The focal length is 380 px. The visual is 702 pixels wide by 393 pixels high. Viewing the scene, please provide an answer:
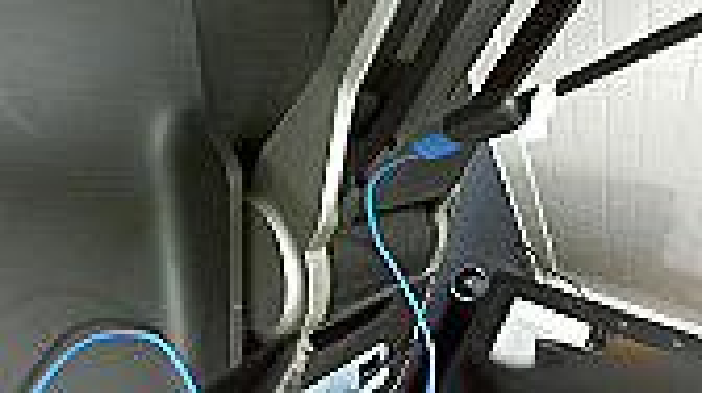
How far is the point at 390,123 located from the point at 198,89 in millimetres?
147

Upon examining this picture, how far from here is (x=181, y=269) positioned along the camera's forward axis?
0.263 m

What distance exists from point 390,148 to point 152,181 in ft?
0.524

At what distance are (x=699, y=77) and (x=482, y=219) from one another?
0.749 metres

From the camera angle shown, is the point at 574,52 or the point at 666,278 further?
the point at 666,278

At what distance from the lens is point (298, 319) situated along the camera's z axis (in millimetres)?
247

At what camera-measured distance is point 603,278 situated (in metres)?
1.691

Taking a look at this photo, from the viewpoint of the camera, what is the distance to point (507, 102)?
0.434ft

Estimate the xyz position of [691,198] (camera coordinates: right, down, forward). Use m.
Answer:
(0.976, -0.024, 1.051)

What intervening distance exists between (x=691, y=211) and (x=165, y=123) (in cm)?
141.5

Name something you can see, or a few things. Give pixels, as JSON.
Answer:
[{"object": "blue cable", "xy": [390, 261]}]

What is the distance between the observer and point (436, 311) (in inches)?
50.94

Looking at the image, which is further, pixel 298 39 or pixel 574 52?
pixel 574 52

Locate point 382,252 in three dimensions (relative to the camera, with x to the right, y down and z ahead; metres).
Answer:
(0.027, 0.034, 0.277)

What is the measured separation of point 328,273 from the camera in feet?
0.807

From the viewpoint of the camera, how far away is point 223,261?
25.7 centimetres

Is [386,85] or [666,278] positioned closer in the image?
[386,85]

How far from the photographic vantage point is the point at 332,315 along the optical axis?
264 millimetres
